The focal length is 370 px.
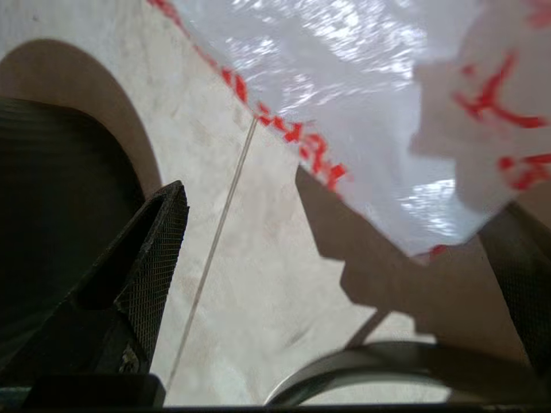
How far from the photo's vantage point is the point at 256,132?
0.207 m

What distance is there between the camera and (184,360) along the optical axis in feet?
0.869

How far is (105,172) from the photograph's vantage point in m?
0.251

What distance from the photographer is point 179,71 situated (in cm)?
23.2

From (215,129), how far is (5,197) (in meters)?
0.112

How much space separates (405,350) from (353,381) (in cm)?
3.4

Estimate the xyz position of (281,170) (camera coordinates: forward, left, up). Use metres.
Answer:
(0.202, -0.003, 0.019)

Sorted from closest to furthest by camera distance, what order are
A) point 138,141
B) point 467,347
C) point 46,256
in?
point 467,347
point 46,256
point 138,141

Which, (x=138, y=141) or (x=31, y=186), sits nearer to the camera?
(x=31, y=186)

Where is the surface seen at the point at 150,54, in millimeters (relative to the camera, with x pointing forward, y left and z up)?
(243, 80, 98)

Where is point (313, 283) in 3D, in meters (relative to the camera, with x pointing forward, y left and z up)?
(0.200, -0.021, -0.042)

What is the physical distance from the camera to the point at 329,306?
197 mm

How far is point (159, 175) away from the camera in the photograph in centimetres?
25.3

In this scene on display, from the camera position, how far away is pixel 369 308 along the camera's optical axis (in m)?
0.185

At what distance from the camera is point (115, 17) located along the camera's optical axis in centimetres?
25.6

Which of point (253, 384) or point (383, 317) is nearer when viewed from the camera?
point (383, 317)

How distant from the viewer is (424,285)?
0.170 meters

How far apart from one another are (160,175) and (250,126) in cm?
8.1

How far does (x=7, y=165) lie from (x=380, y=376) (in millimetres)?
222

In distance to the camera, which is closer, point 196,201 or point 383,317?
point 383,317

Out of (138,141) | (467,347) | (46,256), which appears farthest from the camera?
(138,141)

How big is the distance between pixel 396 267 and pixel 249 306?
0.095 meters
